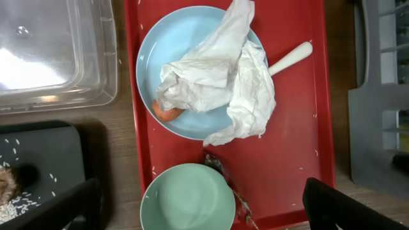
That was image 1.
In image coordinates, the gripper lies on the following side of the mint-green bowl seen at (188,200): right.
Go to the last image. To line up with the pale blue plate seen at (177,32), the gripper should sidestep left.
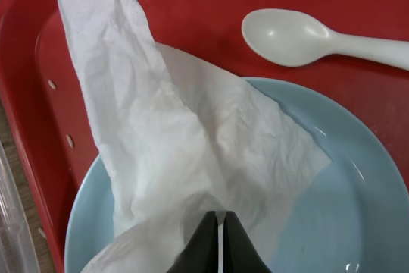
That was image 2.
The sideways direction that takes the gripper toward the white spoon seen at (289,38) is right.
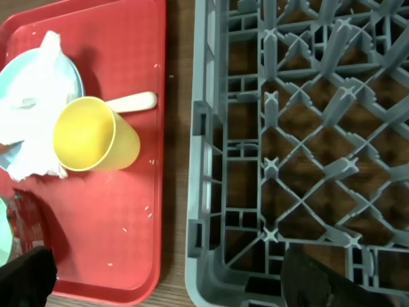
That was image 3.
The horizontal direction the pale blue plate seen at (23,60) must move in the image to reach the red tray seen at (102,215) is right.
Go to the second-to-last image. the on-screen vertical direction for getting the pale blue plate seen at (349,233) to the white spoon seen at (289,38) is up
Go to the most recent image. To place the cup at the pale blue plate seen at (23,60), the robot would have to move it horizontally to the left in the image.
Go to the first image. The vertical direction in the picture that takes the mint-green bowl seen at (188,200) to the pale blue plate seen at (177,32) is up.
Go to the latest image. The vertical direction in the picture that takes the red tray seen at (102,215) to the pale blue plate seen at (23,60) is up.
